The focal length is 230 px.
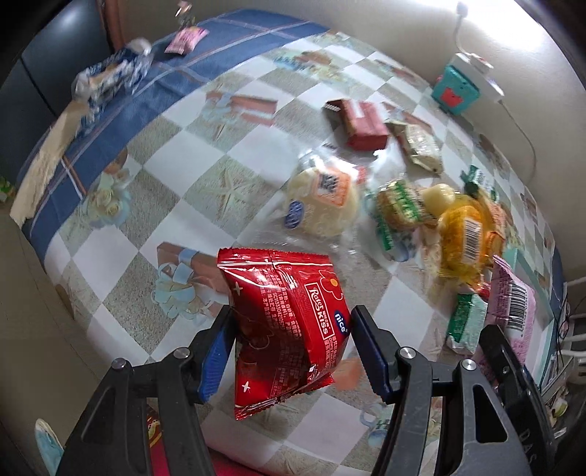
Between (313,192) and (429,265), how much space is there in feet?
0.490

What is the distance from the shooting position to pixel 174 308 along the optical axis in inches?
6.27

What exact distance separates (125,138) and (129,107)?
0.217 ft

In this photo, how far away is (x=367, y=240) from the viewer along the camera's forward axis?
0.655ft

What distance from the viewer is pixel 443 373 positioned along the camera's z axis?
0.063 m

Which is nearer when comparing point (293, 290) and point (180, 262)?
point (293, 290)

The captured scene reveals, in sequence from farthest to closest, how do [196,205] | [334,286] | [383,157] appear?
[383,157], [196,205], [334,286]

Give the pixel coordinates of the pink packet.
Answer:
[513, 300]

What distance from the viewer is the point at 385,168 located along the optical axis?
22.6 cm

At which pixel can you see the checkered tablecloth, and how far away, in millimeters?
(227, 154), 199 millimeters

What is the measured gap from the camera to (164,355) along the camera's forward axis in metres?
0.147

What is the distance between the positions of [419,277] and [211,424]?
23.6cm

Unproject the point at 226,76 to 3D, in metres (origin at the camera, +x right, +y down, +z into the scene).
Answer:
(-0.091, -0.240, 0.230)

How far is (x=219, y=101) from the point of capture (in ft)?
0.709

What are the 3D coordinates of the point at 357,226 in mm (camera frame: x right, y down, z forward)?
(61, -24, 202)

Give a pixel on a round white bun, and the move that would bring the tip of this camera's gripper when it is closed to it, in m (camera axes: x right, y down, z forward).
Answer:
(322,205), offset (0.022, -0.068, 0.027)

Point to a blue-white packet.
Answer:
(110, 73)

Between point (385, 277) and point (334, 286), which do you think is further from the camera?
point (385, 277)

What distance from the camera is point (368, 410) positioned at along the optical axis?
0.525ft

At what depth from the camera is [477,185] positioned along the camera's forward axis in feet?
0.735

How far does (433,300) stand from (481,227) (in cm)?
10.0
